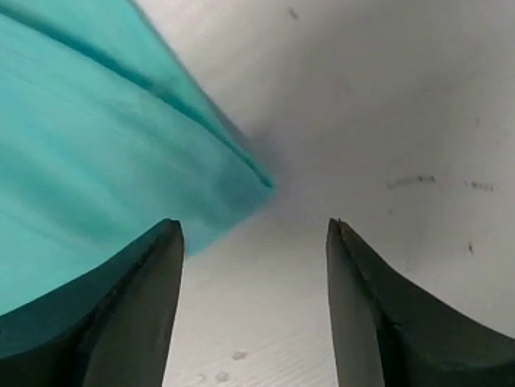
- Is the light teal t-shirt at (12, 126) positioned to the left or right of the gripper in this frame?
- left
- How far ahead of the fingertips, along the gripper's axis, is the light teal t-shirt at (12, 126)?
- approximately 0.041 m
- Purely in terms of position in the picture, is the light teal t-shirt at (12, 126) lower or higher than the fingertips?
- higher
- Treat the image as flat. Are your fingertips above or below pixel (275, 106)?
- below
